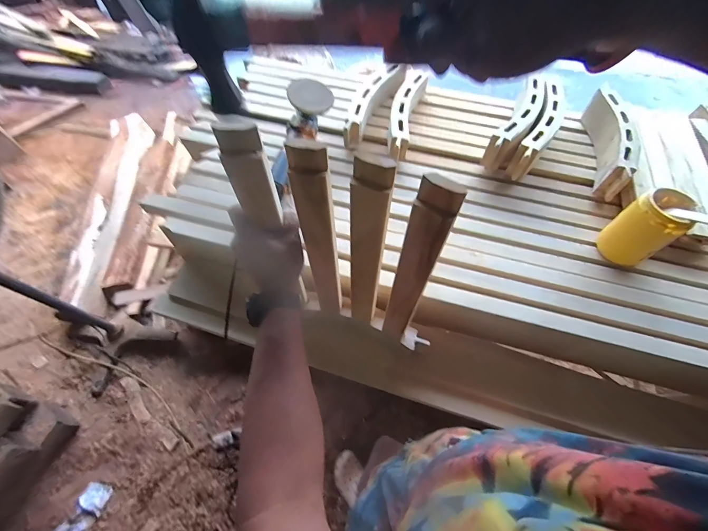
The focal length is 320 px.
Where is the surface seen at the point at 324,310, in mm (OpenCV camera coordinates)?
(-58, 89, 635)

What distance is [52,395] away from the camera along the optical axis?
1360 millimetres

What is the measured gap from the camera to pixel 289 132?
0.787 meters

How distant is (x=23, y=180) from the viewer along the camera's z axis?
191.9 cm

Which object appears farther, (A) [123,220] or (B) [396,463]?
(A) [123,220]

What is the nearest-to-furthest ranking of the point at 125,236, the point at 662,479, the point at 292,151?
the point at 662,479 → the point at 292,151 → the point at 125,236

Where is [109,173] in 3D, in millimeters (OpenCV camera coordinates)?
(-1352, -510, 1773)

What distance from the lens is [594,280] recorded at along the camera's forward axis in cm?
65.2

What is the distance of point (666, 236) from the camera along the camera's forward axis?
57.3 centimetres

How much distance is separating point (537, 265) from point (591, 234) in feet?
0.523

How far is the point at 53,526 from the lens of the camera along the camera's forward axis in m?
1.160

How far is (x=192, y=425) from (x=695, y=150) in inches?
72.67

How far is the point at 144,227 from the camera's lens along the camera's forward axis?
5.458ft

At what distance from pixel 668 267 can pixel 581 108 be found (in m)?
0.479

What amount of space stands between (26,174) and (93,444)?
1708mm

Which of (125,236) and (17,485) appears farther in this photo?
(125,236)

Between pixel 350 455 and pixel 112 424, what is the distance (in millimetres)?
977

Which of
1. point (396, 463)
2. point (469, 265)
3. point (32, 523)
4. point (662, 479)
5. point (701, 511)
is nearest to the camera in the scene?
point (701, 511)

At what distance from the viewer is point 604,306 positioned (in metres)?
0.618

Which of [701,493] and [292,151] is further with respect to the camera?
[292,151]

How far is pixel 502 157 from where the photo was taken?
2.473 feet

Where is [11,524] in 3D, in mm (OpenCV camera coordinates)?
(-1215, 918, 1135)

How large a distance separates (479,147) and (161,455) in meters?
1.575
